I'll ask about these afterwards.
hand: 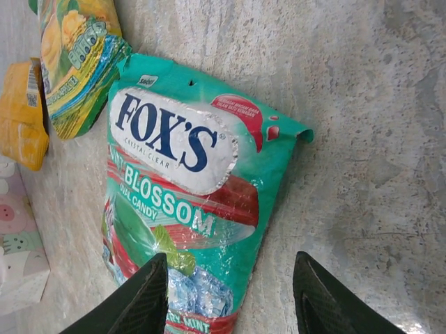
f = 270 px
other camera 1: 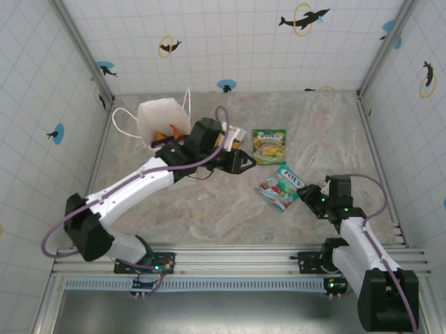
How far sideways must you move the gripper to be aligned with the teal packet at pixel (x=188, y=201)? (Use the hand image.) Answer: 0.7 in to the left.
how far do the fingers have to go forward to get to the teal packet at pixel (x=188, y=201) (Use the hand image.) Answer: Roughly 1.1 in.
